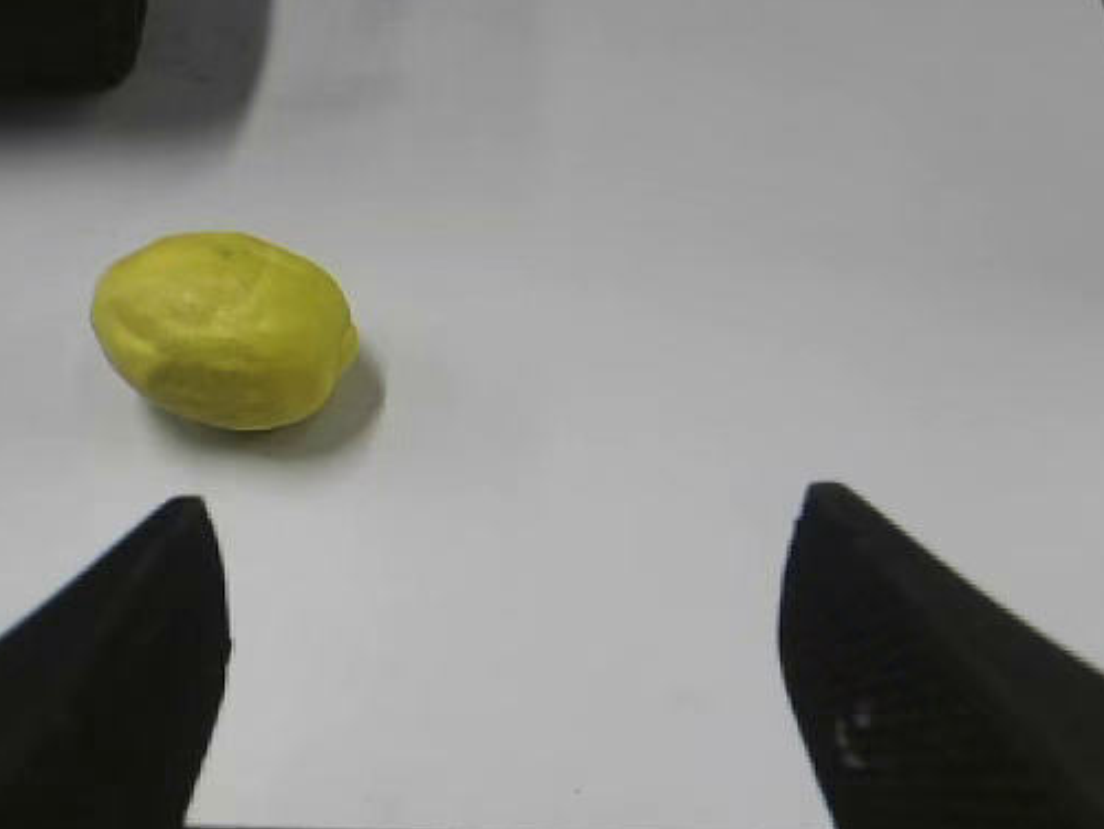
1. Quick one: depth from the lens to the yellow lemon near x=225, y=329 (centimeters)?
34.6 cm
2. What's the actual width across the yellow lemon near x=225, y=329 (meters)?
0.086 m
